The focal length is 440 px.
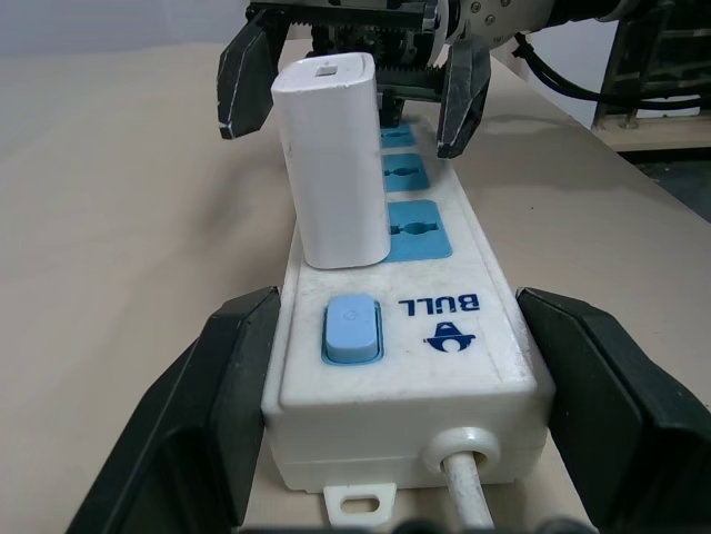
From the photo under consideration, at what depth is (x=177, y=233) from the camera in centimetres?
19.5

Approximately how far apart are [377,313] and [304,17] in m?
0.115

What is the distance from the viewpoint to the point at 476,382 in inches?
3.23

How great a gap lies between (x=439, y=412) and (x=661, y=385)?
0.037 meters

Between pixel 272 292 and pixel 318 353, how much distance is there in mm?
21

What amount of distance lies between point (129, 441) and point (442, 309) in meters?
0.066

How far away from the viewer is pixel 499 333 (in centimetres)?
9.1

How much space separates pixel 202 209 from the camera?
0.695 ft

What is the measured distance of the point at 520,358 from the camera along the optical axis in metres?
0.085

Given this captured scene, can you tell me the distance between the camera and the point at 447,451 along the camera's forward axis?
8.6cm

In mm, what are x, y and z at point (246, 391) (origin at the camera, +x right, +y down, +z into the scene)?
(-19, 21, 76)

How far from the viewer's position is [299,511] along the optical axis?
100 mm

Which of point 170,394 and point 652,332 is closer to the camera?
point 170,394

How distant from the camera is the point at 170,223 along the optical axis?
0.203m

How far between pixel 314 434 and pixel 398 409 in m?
0.017

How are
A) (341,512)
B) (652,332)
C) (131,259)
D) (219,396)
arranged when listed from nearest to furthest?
(219,396) → (341,512) → (652,332) → (131,259)

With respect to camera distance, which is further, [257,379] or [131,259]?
[131,259]

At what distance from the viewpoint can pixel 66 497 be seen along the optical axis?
103 millimetres

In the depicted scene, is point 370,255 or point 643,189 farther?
point 643,189

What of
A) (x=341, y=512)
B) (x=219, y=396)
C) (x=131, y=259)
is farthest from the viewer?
(x=131, y=259)

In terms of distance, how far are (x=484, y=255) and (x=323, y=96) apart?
0.188 feet

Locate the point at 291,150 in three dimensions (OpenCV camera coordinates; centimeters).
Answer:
(-1.4, -2.6, 9.8)

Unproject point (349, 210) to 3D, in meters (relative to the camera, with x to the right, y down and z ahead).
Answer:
(-0.002, -0.014, 0.105)
